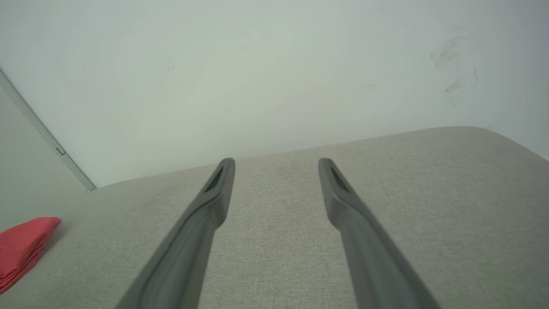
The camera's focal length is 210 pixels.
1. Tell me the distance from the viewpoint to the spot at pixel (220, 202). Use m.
The camera is 0.084 metres from the spot at pixel (220, 202).
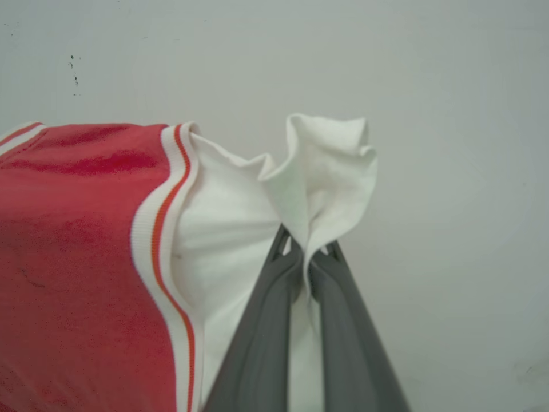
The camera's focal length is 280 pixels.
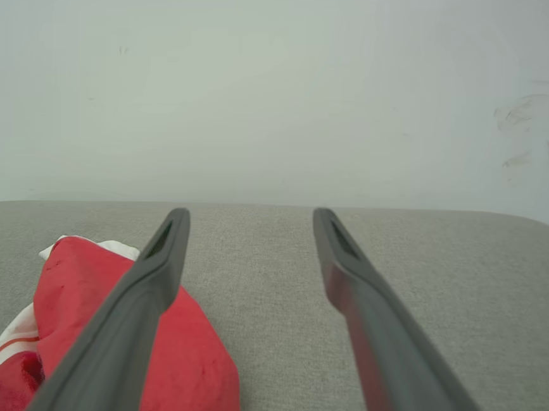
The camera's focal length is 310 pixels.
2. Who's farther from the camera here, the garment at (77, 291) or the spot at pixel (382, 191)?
The spot at pixel (382, 191) sits farther back.
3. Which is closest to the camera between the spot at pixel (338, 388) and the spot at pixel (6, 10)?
The spot at pixel (338, 388) is in front.
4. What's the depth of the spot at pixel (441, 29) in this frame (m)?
About 0.525 metres from the camera.
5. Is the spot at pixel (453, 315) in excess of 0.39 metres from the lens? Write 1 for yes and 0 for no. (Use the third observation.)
0
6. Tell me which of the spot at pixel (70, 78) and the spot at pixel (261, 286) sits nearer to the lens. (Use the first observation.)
Pretty sure it's the spot at pixel (261, 286).
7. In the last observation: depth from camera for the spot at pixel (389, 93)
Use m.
Roughly 0.578 metres.
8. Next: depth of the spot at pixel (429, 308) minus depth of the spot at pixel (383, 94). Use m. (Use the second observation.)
Around 0.053 metres deeper.
